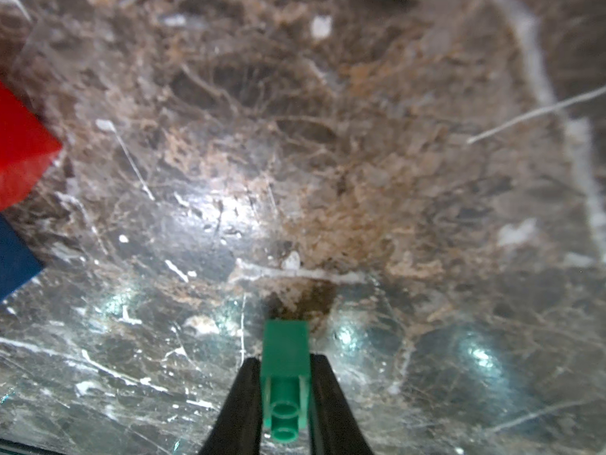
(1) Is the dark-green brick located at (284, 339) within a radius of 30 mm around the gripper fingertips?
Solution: Yes.
